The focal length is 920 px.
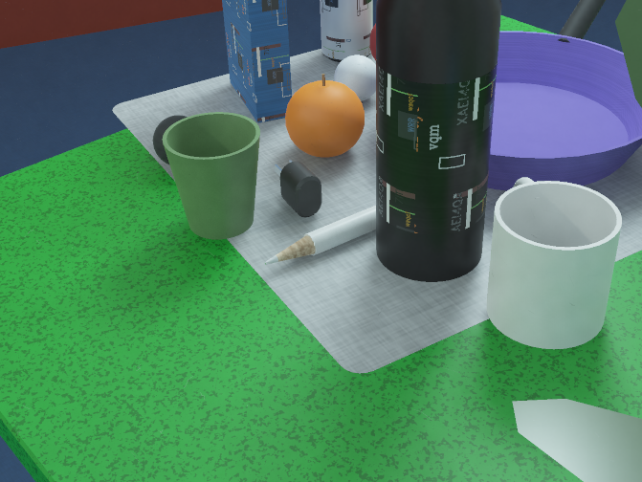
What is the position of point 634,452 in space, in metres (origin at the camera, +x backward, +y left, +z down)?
(-0.243, -0.083, 0.056)

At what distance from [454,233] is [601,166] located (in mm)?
166

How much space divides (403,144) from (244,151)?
122 mm

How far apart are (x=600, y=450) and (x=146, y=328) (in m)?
0.40

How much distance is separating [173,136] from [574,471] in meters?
0.49

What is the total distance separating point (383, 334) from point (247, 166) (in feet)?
0.52

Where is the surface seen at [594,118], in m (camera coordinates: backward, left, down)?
(-0.807, -0.242, -0.109)

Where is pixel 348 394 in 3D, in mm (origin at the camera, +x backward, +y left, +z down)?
(-547, -17, 91)

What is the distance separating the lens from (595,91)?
833 millimetres

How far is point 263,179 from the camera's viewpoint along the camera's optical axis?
0.75 m

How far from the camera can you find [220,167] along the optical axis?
2.086 feet

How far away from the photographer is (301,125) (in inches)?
29.16

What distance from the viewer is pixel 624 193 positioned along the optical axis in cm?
71.3

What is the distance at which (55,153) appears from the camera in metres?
2.45

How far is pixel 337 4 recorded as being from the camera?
0.89m

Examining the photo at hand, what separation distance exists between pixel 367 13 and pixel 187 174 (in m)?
0.35

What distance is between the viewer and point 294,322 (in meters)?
0.60

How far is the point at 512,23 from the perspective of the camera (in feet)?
3.27
